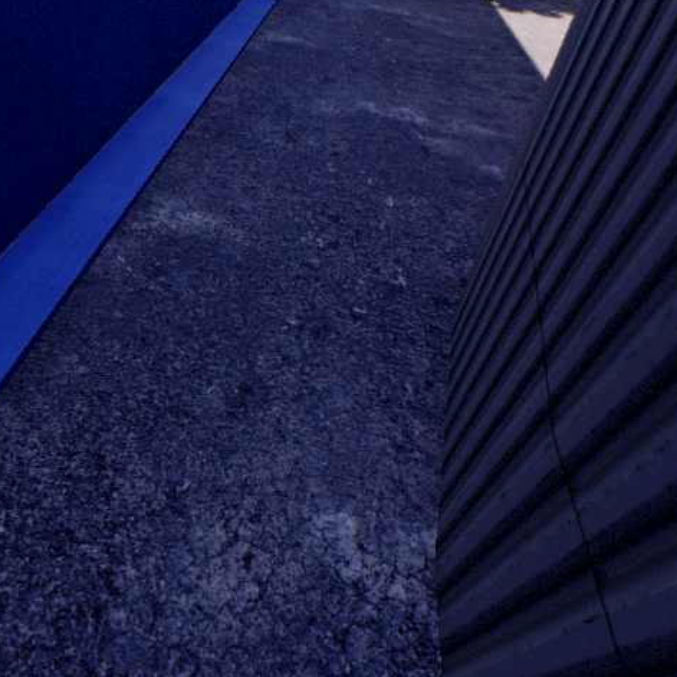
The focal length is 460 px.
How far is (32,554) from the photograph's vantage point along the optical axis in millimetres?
1610

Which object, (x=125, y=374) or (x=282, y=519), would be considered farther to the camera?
(x=125, y=374)

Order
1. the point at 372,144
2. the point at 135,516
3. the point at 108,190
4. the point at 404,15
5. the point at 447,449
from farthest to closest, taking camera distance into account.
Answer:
1. the point at 404,15
2. the point at 372,144
3. the point at 108,190
4. the point at 447,449
5. the point at 135,516

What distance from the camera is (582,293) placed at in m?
1.18

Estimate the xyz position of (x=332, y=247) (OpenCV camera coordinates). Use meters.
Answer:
(-0.05, -0.62, 3.23)

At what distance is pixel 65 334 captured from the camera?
237 cm

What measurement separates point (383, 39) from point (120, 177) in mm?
5345

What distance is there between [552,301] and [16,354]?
236 centimetres

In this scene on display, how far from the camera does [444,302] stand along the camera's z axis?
2971 millimetres

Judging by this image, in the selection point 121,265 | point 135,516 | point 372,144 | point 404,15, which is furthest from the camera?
point 404,15

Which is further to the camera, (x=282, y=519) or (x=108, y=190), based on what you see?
(x=108, y=190)

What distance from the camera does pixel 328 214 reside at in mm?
3521

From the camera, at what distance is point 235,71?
17.9ft

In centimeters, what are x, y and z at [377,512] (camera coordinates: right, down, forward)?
(16, 74, 193)

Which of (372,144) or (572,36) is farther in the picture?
(372,144)

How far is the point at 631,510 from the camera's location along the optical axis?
0.83 metres

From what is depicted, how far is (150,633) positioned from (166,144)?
368cm

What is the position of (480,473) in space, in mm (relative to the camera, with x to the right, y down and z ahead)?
(471, 457, 1561)

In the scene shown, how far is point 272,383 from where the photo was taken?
2.33m

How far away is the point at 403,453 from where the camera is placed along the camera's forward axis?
215 cm

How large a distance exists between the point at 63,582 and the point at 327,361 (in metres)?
1.52

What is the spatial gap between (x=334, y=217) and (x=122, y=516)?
2518mm

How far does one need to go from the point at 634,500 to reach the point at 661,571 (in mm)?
117
